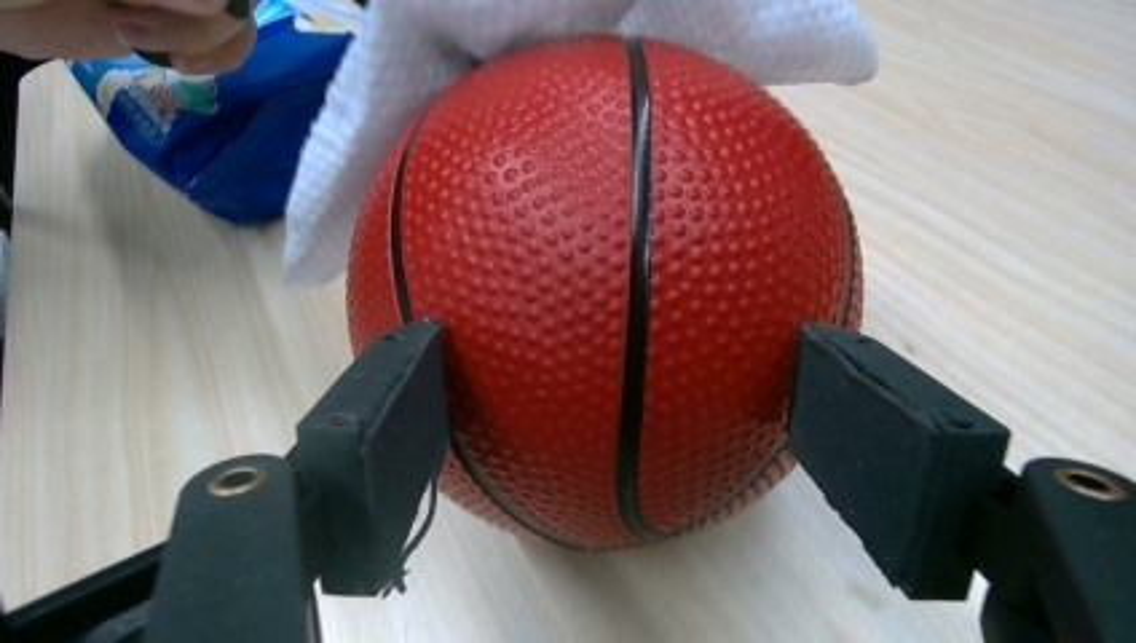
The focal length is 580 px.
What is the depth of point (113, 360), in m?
0.24
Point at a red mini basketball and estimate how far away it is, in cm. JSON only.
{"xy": [604, 221], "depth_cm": 8.7}
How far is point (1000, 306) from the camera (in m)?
0.21
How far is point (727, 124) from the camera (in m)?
0.09
